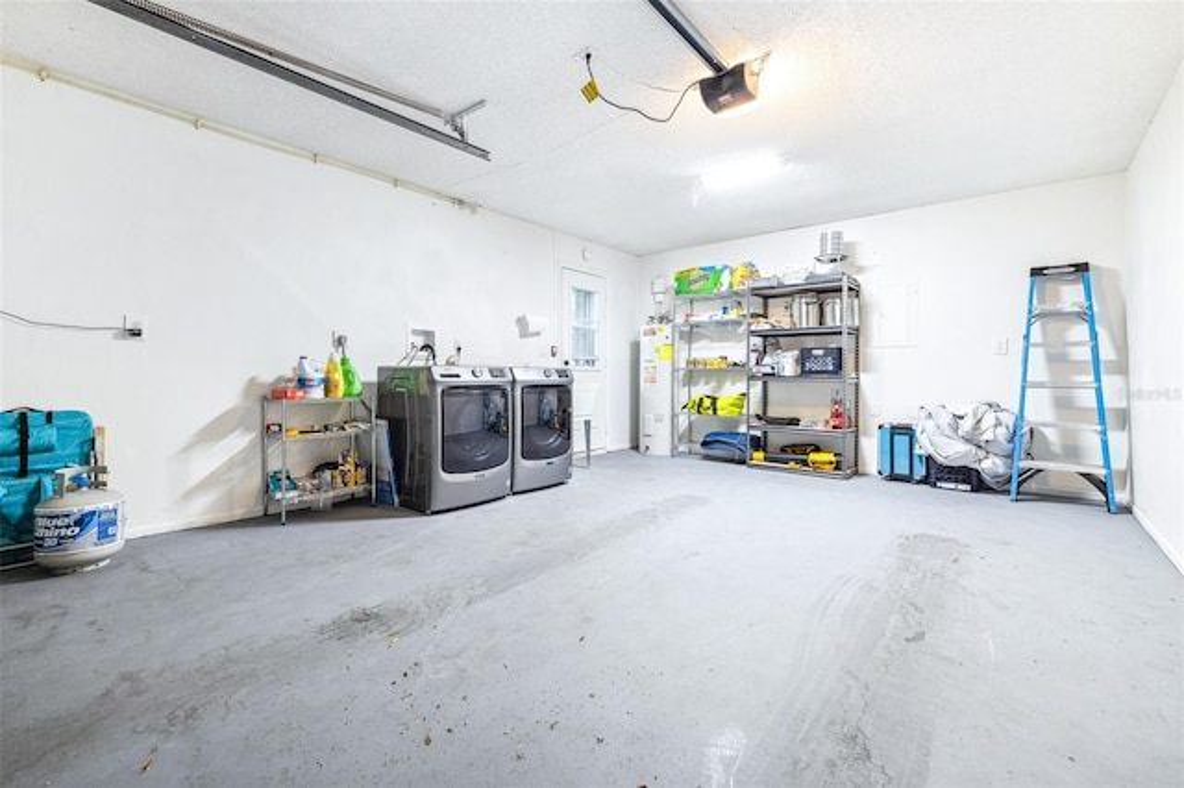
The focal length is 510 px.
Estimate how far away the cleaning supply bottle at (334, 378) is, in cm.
369.7
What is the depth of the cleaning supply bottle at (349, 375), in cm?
378.1
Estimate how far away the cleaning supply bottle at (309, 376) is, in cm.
352.9
